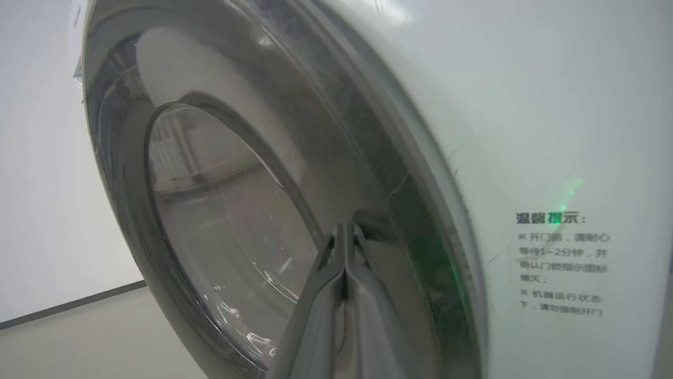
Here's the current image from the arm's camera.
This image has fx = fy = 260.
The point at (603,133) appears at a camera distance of 6.4 cm.
